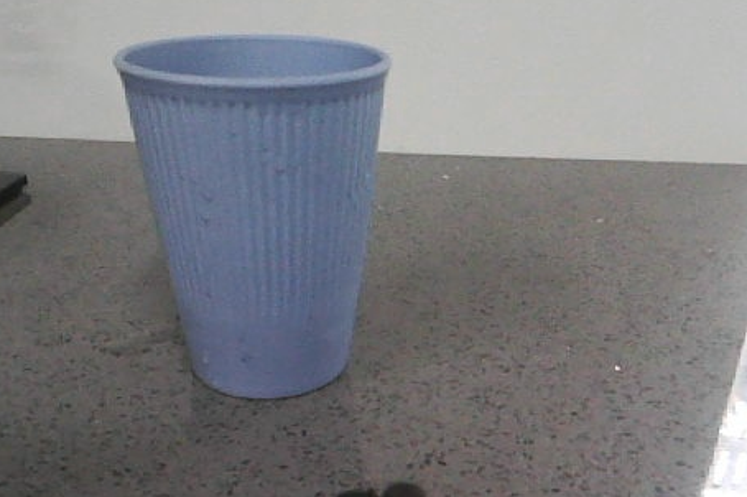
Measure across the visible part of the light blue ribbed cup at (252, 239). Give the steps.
Real span ≈ 12.4 cm
Opposite edges: (252, 37), (252, 397)
Apparent span = 397 - 37 = 360 px
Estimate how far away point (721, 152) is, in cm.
53.5
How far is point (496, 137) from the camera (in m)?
0.54
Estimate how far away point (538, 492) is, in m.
0.23
